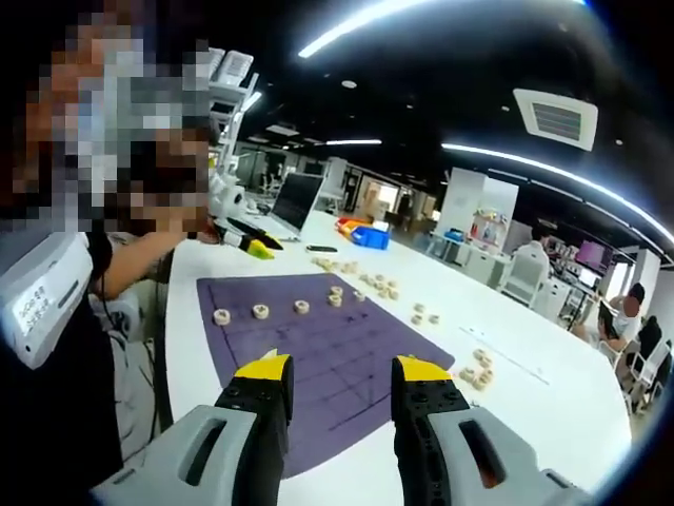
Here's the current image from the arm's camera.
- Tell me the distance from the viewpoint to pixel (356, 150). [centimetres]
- I'd estimate 506.1 cm.
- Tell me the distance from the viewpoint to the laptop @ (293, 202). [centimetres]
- I'd estimate 92.6 cm.
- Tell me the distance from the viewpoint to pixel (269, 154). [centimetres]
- I'd estimate 511.3 cm.
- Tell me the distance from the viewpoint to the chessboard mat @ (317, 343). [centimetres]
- I'd estimate 32.3 cm.
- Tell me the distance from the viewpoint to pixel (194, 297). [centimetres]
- I'd estimate 32.7 cm.
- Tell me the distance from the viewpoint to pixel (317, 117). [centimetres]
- I'd estimate 410.1 cm.
